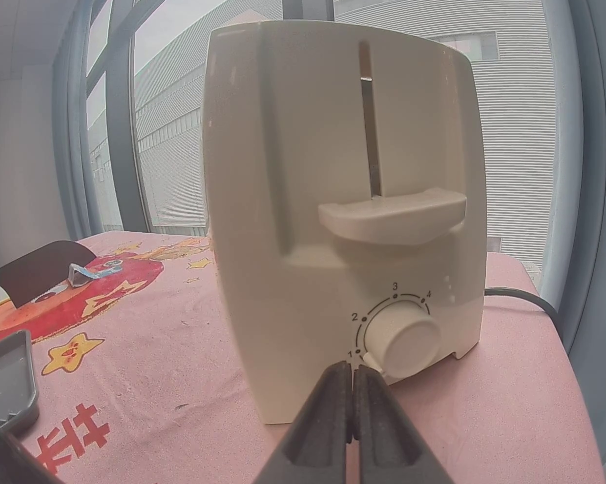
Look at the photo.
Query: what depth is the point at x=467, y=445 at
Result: 72mm.
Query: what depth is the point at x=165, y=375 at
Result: 146mm.
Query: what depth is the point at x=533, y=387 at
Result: 83mm.
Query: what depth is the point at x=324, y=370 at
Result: 96mm.
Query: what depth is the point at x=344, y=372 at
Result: 90mm.
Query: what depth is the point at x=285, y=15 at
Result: 546mm.
